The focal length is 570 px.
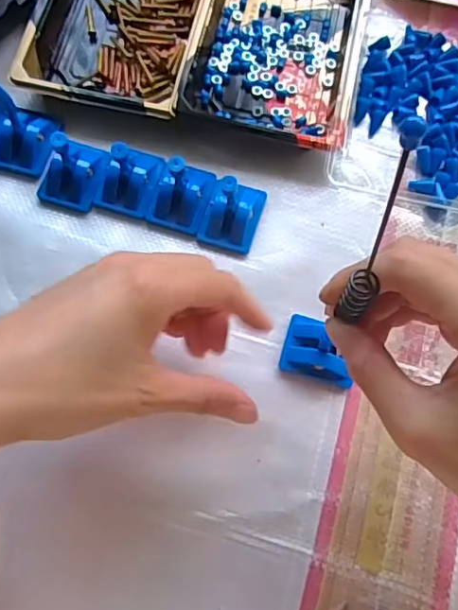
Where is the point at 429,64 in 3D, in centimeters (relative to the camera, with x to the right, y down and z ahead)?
(14.1, -16.9, 39.0)

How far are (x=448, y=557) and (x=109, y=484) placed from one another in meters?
0.183

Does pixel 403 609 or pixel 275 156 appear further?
pixel 275 156

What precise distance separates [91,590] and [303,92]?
1.076 ft

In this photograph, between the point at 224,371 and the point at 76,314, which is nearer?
the point at 76,314

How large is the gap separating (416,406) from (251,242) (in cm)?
16.8

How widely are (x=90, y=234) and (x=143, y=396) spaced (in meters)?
0.147

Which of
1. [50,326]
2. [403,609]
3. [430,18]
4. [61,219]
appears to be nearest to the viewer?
[50,326]

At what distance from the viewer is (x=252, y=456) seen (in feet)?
1.052

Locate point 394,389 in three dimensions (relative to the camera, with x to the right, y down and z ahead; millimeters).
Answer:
(66, 34, 227)

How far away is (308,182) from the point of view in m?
0.370

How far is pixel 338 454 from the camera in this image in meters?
0.321

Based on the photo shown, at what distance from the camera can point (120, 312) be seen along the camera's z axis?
0.785ft

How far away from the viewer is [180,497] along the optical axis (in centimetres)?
31.3

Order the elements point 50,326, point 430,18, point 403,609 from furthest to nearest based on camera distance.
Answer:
1. point 430,18
2. point 403,609
3. point 50,326

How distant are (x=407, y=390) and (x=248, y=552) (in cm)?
13.9

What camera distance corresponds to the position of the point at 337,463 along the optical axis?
1.047 ft

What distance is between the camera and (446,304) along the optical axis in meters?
0.208

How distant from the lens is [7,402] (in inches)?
8.70

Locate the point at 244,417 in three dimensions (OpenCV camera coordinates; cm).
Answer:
(0.8, 5.3, 27.5)

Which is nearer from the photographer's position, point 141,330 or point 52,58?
point 141,330

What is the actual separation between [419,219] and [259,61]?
15.6 cm

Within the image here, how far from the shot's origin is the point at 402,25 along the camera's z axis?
40.5 cm
